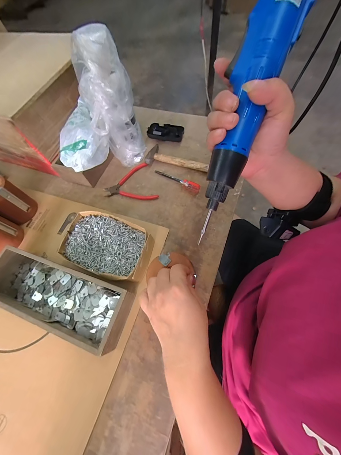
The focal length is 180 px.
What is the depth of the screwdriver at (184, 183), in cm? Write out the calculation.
Edge pixels: (155, 170), (198, 192)
True size across the view ≈ 12.9 cm
Apparent size = √((198 - 155)² + (192 - 170)²) = 48 px
Distance from the camera = focal length · true size / apparent size = 180 · 12.9 / 48 = 48.4 cm
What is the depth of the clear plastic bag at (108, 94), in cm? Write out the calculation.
Edge pixels: (81, 26), (135, 163)
True size across the view ≈ 34.7 cm
Apparent size = √((135 - 81)² + (163 - 26)²) = 147 px
Distance from the camera = focal length · true size / apparent size = 180 · 34.7 / 147 = 42.5 cm
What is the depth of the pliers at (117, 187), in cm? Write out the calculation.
Edge pixels: (106, 195), (158, 195)
True size across the view ≈ 14.1 cm
Apparent size = 158 - 106 = 52 px
Distance from the camera = focal length · true size / apparent size = 180 · 14.1 / 52 = 48.8 cm
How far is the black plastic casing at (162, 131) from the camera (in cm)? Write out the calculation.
Edge pixels: (146, 130), (183, 134)
True size across the view ≈ 11.3 cm
Apparent size = √((183 - 146)² + (134 - 130)²) = 37 px
Distance from the camera = focal length · true size / apparent size = 180 · 11.3 / 37 = 55.0 cm
